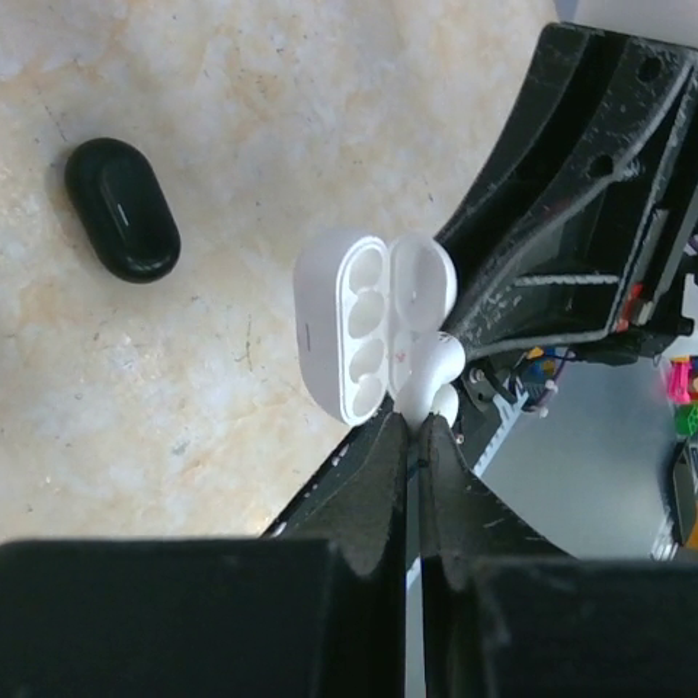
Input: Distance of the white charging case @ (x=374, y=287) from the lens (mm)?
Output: 190
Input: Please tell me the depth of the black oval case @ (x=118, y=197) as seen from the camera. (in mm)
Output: 278
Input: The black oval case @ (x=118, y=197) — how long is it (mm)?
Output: 66
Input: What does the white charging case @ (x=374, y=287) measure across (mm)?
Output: 44
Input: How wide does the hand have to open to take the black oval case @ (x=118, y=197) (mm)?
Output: 37
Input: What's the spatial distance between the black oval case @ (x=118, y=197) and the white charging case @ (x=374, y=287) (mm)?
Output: 157
